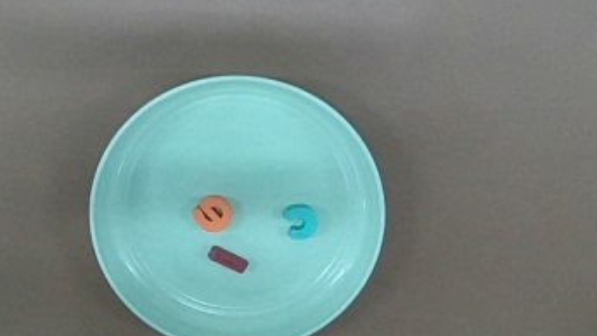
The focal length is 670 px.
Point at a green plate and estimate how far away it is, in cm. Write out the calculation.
Pixel: (248, 288)
Opposite edges: (90, 214), (385, 214)
Size in the image = 385 - 90 = 295 px
True size ≈ 19.7 cm
Distance = focal length * true size / size in the image = 670 * 19.7 / 295 = 44.7 cm
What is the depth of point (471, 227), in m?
0.478
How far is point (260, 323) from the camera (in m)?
0.479
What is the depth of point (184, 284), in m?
0.483
